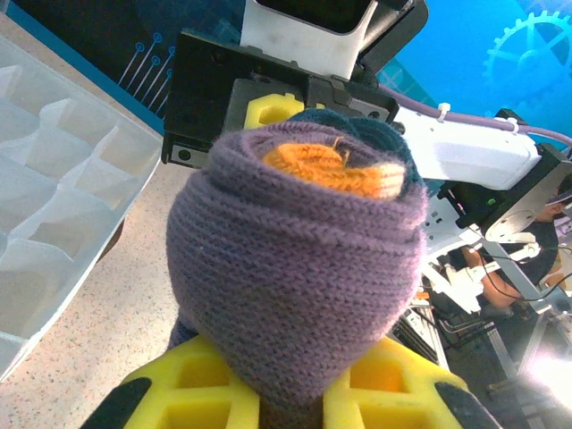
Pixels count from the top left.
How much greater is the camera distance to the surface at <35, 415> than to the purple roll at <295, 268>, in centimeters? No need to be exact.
Roughly 26 centimeters
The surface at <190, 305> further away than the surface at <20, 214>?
No
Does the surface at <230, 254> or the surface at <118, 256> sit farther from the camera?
The surface at <118, 256>
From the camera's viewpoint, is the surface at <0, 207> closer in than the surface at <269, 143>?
No
